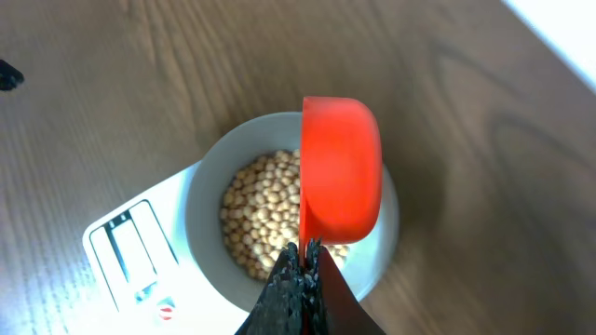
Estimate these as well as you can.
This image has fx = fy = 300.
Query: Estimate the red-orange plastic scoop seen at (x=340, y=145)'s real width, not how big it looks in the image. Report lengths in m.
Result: Around 0.029 m
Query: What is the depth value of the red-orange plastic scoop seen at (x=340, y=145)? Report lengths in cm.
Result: Around 10.7 cm
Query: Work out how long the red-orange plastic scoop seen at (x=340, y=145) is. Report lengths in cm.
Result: Around 5.6 cm
